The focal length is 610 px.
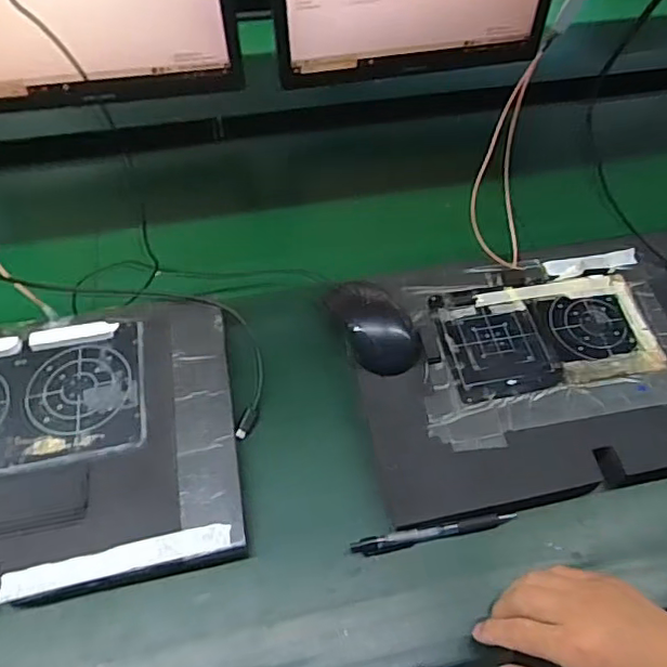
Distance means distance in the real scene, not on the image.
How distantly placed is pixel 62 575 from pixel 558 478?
0.408 meters

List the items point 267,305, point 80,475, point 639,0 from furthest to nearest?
point 639,0
point 267,305
point 80,475

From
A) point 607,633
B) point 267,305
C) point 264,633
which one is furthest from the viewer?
point 267,305

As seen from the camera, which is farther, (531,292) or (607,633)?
(531,292)

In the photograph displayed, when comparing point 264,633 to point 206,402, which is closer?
point 264,633

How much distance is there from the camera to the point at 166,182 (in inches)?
34.19

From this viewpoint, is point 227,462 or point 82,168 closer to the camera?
point 227,462

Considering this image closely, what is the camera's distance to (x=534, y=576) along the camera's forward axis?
425 mm

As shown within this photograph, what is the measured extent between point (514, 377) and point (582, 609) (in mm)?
222

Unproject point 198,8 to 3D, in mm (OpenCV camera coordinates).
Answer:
(-156, -379, 732)

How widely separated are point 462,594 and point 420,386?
18.2cm

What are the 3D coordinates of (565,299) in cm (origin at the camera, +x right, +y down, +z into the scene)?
(23.8, -3.5, 60.9)

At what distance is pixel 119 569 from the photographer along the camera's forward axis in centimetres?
47.2

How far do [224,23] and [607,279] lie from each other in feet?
1.766

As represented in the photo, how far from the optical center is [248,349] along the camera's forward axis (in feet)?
1.947

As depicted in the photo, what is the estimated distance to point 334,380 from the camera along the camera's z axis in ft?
1.895

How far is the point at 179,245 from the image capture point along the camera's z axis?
0.864 meters

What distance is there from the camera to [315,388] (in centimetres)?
57.8

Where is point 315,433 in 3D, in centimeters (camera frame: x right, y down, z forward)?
(-1.6, 9.2, 55.5)

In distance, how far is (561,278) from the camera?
62.3cm

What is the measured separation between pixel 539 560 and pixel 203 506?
284 mm

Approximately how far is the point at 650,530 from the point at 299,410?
323 millimetres

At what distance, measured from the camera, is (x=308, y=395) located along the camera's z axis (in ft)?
1.888
